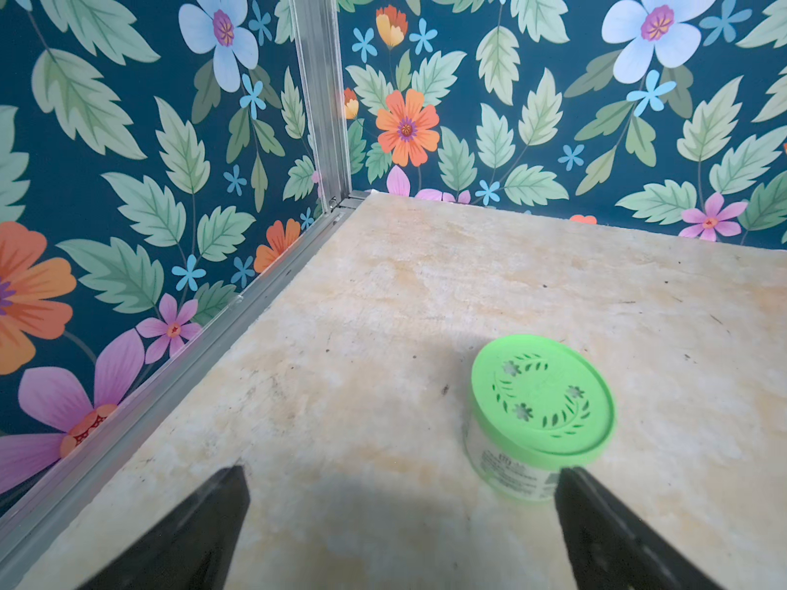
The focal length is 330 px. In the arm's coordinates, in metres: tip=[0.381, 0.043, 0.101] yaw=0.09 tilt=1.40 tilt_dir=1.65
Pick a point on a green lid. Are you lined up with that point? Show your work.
Green lid: at (544, 406)
Going straight down, the gripper lands at: (406, 586)
Offset right in the image ≈ 0.067 m
Offset up in the image ≈ 0.051 m
Image right, in the arm's axes = (cos(yaw), sin(yaw)) = (cos(0.09), sin(0.09)) = (0.996, 0.090)
Image up, in the arm's axes = (-sin(yaw), cos(yaw)) = (-0.090, 0.996)
Move = offset right × image right + offset up × image up = 0.067 × (0.996, 0.090) + 0.051 × (-0.090, 0.996) = (0.062, 0.057) m
Target = tip + move = (0.381, 0.043) + (0.062, 0.057) = (0.443, 0.100) m
Distance to move = √(0.062² + 0.057²) = 0.084 m
Lined up (within 0.02 m)? 0.084 ≥ 0.02, so no
